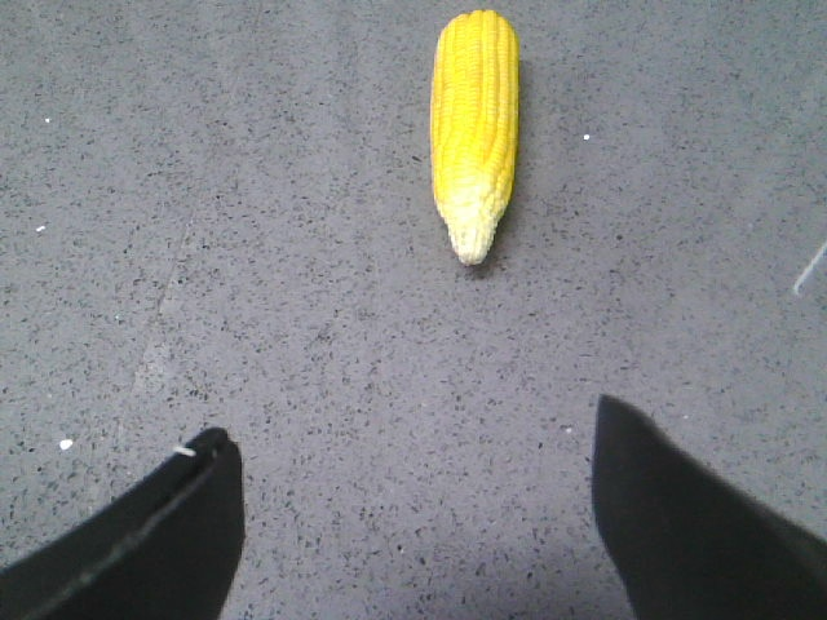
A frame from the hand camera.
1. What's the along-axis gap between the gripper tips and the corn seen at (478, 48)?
29.8 centimetres
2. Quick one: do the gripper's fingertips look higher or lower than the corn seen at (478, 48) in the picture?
lower
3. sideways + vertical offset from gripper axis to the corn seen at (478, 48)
3.5 centimetres right / 7.5 centimetres up
